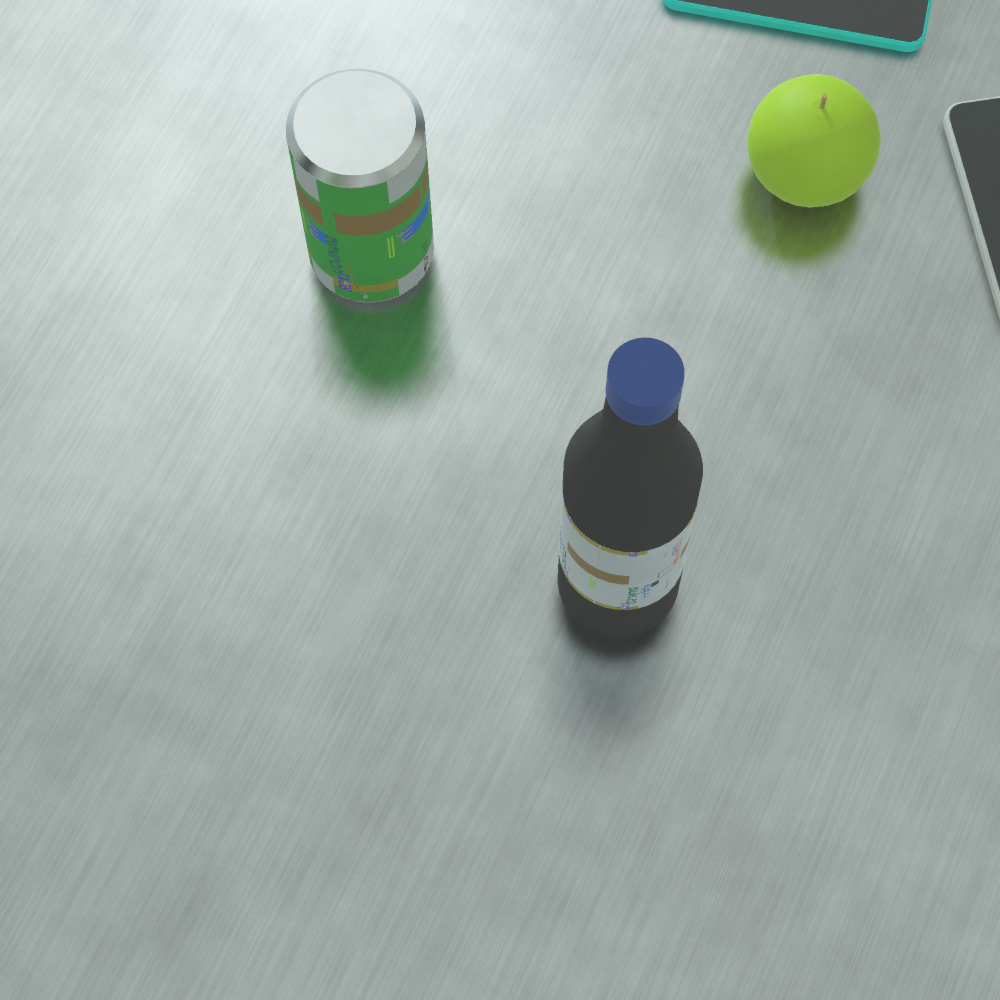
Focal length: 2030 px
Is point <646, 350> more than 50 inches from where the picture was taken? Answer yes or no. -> no
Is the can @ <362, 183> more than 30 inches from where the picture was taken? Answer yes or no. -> yes
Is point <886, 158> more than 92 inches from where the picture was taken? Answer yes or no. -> no
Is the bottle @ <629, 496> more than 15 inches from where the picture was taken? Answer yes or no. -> yes
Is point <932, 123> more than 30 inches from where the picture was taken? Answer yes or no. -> yes
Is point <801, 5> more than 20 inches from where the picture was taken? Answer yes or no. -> yes
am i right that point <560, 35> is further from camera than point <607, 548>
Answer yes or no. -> yes
